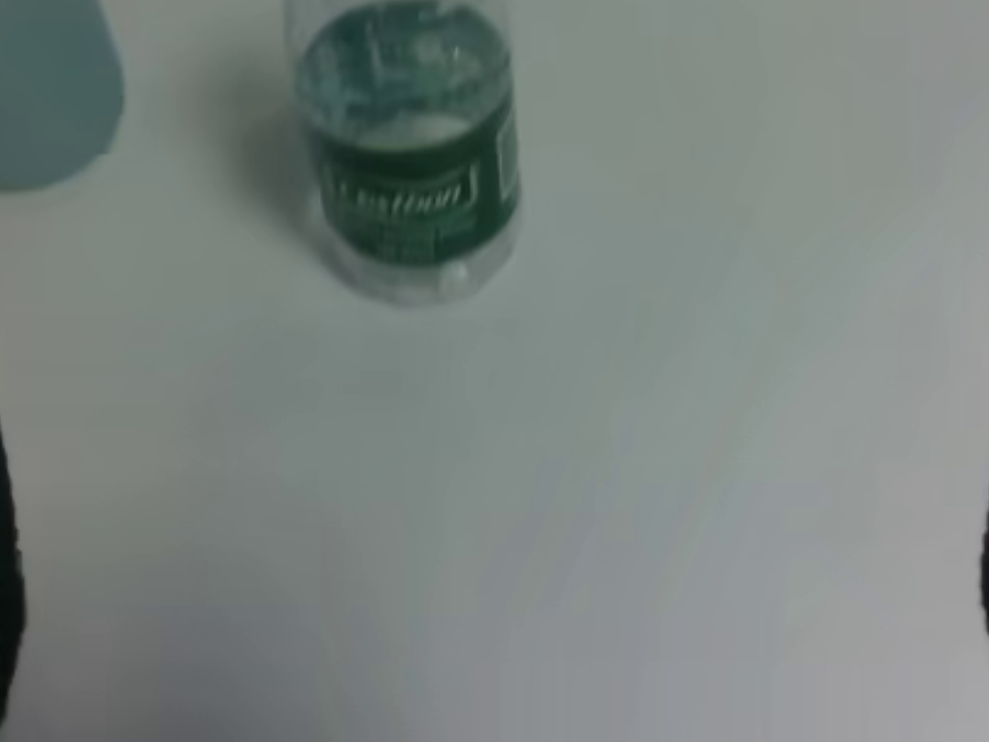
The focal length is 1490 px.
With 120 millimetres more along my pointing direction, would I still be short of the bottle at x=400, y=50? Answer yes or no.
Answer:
yes
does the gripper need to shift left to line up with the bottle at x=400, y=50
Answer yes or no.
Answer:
yes
